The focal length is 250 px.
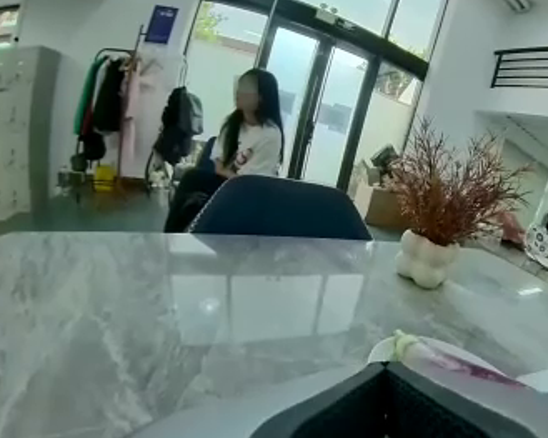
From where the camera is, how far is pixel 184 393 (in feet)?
0.59

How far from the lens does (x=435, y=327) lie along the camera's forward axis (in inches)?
10.09

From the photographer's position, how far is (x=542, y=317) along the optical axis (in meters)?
0.25

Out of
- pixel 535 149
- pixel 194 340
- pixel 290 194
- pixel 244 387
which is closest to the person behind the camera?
pixel 244 387

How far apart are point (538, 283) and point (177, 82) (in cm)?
352.8

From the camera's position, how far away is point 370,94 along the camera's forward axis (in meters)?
3.48

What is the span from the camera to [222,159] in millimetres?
1504

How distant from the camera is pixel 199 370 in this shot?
7.92 inches

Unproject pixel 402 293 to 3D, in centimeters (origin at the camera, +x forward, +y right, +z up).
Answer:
(33.2, 18.4, -11.4)

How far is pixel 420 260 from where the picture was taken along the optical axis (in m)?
0.34

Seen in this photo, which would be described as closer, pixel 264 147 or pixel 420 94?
pixel 264 147

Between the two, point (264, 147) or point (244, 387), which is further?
point (264, 147)

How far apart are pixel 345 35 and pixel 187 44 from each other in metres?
2.09

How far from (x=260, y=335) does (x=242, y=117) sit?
1.39 metres

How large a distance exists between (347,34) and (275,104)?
9.246 ft

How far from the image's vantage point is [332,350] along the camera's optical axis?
22.7cm

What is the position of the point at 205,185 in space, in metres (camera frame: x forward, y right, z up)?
(1.368, -0.349, 0.168)

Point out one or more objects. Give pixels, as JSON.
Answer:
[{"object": "eggplant", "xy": [473, 368]}]
